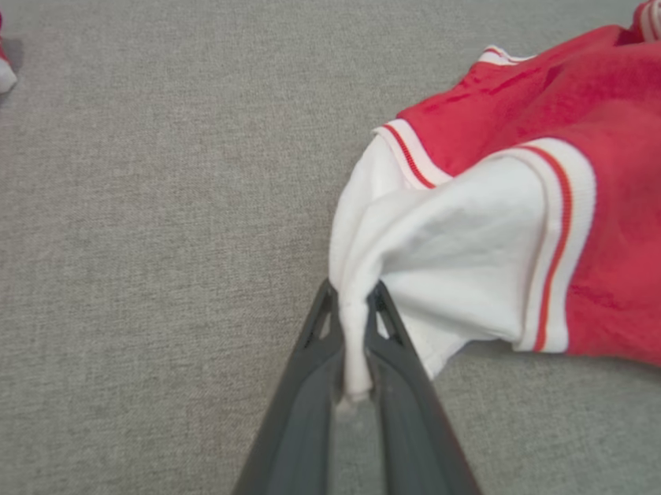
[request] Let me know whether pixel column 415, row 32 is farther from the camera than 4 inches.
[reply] Yes
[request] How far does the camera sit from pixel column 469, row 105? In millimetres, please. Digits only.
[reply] 173
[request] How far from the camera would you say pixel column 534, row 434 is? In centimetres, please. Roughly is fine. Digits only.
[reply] 13
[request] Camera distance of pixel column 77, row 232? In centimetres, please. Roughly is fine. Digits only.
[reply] 16
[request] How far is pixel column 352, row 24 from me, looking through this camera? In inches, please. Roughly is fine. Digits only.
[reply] 9
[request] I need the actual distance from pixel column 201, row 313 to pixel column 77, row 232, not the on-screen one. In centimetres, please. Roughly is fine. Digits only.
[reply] 6
